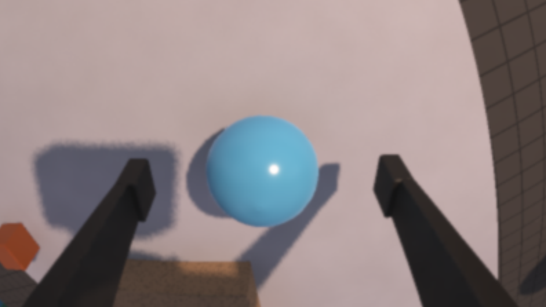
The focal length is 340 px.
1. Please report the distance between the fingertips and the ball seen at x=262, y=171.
11 millimetres
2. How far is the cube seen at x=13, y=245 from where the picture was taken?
158 millimetres
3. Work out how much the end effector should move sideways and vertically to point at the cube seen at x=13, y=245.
155 millimetres to the left, 74 millimetres down
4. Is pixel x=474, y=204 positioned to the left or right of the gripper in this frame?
right
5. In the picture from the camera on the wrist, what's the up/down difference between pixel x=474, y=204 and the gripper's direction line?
41 millimetres down
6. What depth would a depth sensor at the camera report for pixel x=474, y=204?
151 millimetres
